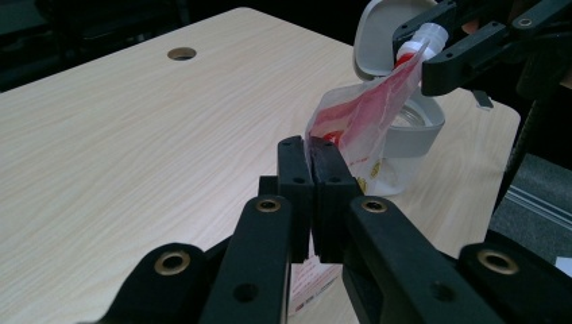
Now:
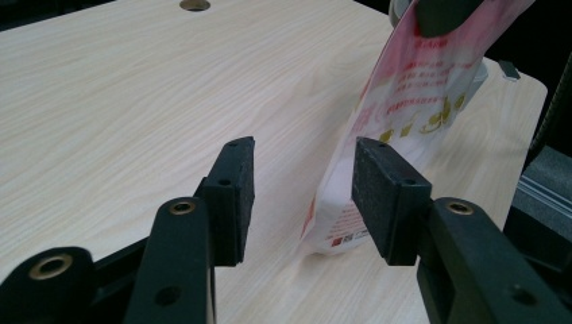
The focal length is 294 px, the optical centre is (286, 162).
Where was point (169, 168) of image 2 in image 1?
[153, 220]
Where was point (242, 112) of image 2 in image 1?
[223, 160]
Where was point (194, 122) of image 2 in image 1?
[178, 172]
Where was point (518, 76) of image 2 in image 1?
[491, 104]
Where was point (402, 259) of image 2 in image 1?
on the gripper
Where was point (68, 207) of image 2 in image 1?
[55, 266]
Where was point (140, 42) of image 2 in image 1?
[130, 95]
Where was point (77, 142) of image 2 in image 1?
[67, 199]
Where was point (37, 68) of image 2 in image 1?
[32, 127]
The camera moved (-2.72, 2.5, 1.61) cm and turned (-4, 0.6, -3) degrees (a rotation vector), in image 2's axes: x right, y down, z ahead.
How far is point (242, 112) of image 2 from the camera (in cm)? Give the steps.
Same point in image 1: (223, 160)
Lens distortion: small
With the camera's turn undone = (223, 160) rotated by (4, -0.6, 3) degrees = (220, 136)
Parallax in y = 136 - 112 = 24 px
Pixels from centre = 136 - 162 = -26 px
Depth = (focal length × move down - pixels from centre × move ahead) / parallax = (294 × 2.5 - (-26) × 1.61) / 24 = (735 - (-41.86)) / 24 = 776.86 / 24 = 32.4 cm
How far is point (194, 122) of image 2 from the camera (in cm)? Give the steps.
Same point in image 1: (178, 172)
Lens distortion: small
With the camera's turn undone = (178, 172) rotated by (4, -0.6, 3) degrees = (175, 146)
Parallax in y = 146 - 122 = 24 px
Pixels from centre = 146 - 162 = -16 px
Depth = (focal length × move down - pixels from centre × move ahead) / parallax = (294 × 2.5 - (-16) × 1.61) / 24 = (735 - (-25.76)) / 24 = 760.76 / 24 = 31.7 cm
